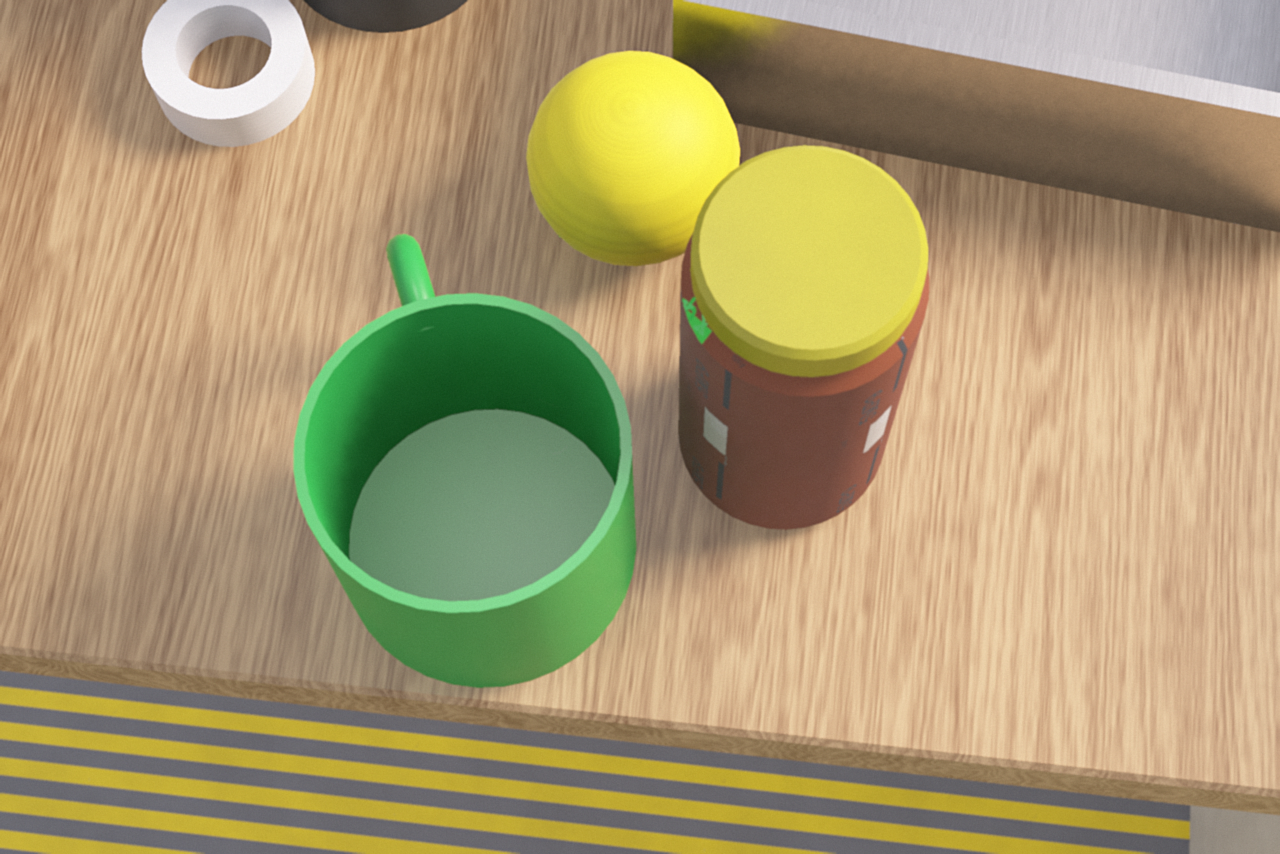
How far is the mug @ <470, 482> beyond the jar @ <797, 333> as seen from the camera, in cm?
12.9 cm.
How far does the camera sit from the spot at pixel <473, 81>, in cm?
67.9 cm.
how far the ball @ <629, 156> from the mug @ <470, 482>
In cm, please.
11.3 cm.
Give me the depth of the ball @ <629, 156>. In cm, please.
59.7 cm.
